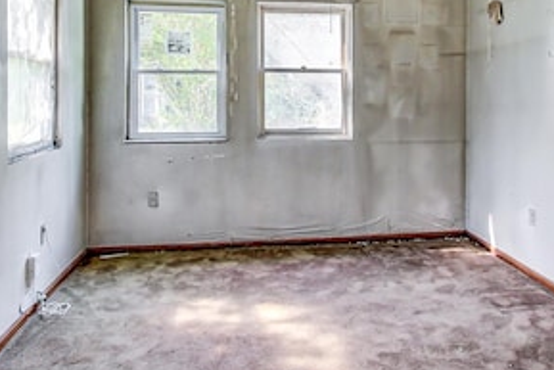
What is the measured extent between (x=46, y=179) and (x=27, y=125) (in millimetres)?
395

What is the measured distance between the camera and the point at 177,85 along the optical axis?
14.4ft

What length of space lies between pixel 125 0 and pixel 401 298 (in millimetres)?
3002

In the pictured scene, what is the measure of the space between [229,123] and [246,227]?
0.87 meters

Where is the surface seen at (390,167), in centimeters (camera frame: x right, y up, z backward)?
(98, 17, -463)

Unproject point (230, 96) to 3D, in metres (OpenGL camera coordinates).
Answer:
(-0.37, 0.74, -4.38)

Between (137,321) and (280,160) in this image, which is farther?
(280,160)

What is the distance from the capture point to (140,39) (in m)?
4.31

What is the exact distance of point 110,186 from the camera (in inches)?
175

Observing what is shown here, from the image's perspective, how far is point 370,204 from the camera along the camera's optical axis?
15.3ft

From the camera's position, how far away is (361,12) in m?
4.36

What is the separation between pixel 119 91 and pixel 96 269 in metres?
1.34

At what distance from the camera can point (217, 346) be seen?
2928 millimetres

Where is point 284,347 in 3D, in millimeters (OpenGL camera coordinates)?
(51, -786, -2878)

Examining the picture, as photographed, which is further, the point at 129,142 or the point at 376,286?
the point at 129,142

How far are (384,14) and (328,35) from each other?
508 mm

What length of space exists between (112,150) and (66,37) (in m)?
1.00

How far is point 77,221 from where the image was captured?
421cm

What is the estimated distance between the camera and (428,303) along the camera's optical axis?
3362 millimetres

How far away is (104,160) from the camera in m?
4.39

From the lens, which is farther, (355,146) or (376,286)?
(355,146)
